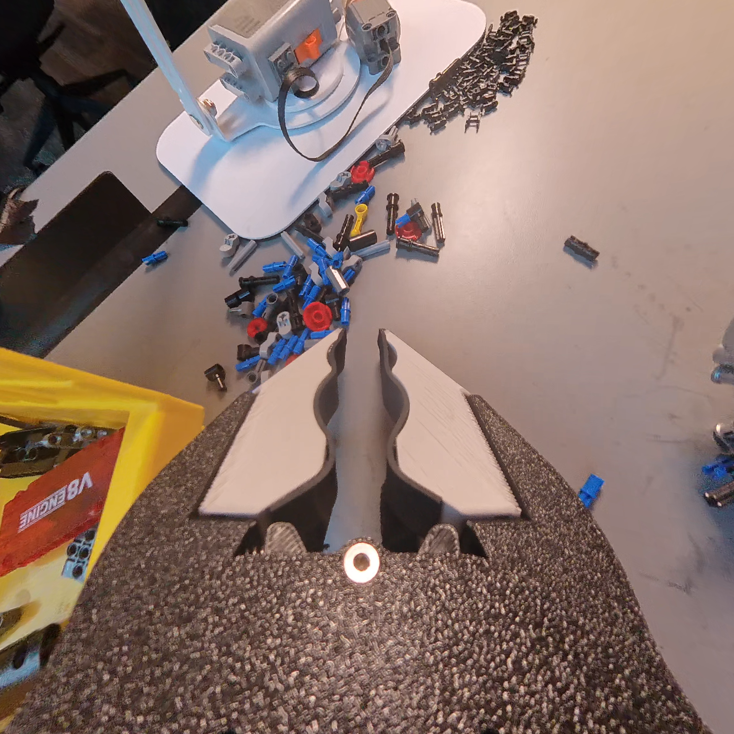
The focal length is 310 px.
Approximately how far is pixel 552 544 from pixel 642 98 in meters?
0.240

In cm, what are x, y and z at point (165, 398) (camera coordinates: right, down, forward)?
(-8.1, 1.3, 12.4)

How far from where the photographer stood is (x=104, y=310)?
8.50 inches

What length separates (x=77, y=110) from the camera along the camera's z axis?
1.315 m

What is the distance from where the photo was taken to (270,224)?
19.9 cm

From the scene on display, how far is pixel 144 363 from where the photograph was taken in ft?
0.640

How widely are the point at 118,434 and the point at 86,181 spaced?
0.810ft

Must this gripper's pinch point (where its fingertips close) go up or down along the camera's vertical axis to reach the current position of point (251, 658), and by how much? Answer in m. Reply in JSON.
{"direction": "down", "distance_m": 0.054}

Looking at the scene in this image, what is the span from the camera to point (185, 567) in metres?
0.055

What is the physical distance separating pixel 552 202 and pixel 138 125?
0.342 m

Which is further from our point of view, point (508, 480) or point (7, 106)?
point (7, 106)

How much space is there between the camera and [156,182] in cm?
24.3

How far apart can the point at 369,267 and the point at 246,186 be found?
114 millimetres

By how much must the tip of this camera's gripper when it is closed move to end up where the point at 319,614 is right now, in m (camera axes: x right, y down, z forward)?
(-0.007, 0.051, -0.107)

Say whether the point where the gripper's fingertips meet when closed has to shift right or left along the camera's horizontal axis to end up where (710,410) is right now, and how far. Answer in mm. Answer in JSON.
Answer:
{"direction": "right", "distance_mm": 138}

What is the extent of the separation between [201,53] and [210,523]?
40.0cm

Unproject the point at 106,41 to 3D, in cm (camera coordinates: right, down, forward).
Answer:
(-149.9, -187.3, 177.0)

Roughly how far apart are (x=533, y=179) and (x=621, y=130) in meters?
0.051

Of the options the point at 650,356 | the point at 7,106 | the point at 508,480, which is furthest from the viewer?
the point at 7,106

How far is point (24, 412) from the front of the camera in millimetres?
162

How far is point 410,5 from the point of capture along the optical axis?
22.7cm

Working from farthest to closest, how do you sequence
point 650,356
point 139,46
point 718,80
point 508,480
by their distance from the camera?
point 139,46 > point 718,80 > point 650,356 > point 508,480

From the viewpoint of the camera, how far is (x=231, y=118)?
23.0 centimetres

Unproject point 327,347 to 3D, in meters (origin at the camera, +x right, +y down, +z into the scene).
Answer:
(-0.015, -0.007, 0.119)

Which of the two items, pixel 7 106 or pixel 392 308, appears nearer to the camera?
pixel 392 308

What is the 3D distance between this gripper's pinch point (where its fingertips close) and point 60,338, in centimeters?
22.6

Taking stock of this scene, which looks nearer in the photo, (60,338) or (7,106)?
(60,338)
